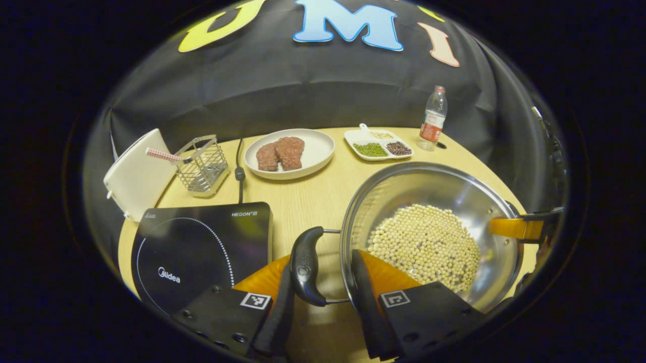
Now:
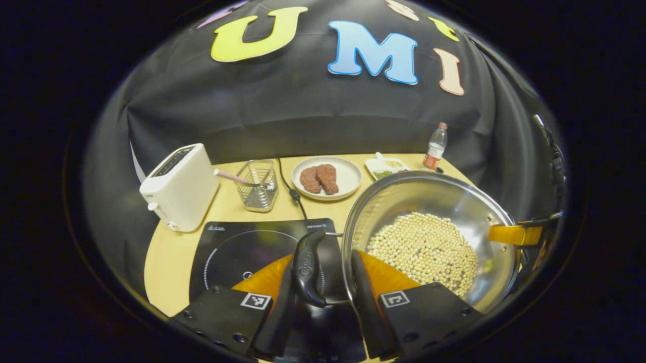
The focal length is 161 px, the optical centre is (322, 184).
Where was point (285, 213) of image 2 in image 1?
[230, 196]
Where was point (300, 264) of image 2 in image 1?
on the gripper
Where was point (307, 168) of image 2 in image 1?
[268, 143]
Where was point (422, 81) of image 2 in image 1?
[409, 48]
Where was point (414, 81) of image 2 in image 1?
[399, 48]
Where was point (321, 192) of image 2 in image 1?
[278, 170]
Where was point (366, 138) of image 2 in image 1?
[345, 108]
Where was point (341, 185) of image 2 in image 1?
[305, 160]
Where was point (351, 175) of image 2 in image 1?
[322, 148]
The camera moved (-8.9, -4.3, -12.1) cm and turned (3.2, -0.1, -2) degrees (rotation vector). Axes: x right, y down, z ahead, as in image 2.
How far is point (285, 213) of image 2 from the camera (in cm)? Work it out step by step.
Same point in image 1: (230, 196)
Lens distortion: too large to triangulate
Depth: about 39.5 cm
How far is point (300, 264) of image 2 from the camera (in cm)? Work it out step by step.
Same point in image 1: it moves with the camera, so can't triangulate
Depth: about 10.7 cm
